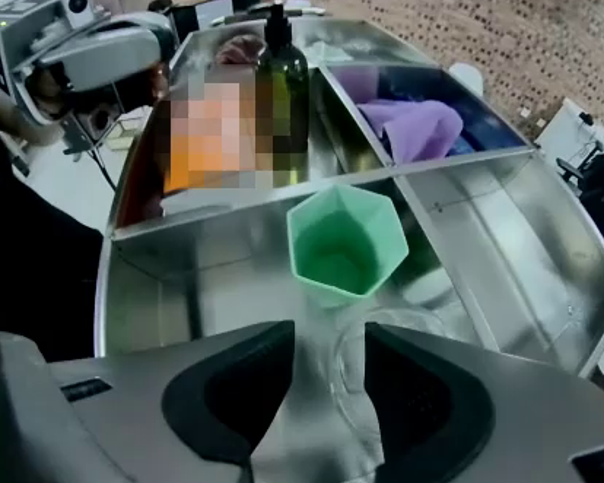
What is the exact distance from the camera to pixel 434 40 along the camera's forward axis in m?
1.99

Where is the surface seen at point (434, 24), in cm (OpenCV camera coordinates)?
(176.9, -296.3, 181.1)

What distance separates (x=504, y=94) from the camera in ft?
6.48

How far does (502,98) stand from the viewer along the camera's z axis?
203.4 cm

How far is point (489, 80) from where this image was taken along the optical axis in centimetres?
197.1

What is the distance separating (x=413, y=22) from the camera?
1.94 m

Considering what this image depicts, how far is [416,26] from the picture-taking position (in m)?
1.97

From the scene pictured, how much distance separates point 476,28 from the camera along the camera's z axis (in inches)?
60.42

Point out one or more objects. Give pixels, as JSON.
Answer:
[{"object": "green hexagonal cup", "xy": [342, 256]}, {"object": "dark pump bottle", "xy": [286, 79]}]

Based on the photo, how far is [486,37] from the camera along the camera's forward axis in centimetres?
154.2

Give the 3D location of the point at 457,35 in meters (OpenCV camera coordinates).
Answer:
(2.083, -2.772, 1.762)
